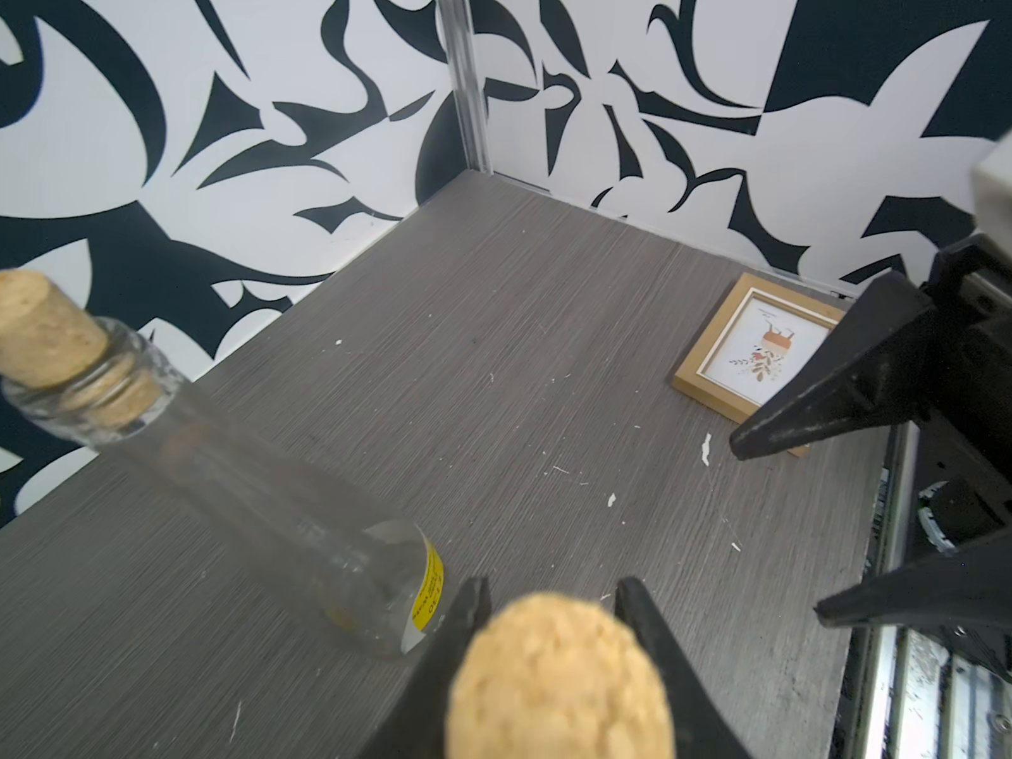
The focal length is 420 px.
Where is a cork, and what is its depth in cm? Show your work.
Location: (558, 677)
Edges: (456, 675), (659, 675)
Size in pixels = 659 - 456 = 203 px
Physical size: about 3.1 cm
Depth = focal length * physical size / size in pixels = 420 * 3.1 / 203 = 6.4 cm
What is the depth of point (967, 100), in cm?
42.2
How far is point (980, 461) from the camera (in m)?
0.14
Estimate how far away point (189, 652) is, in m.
0.35
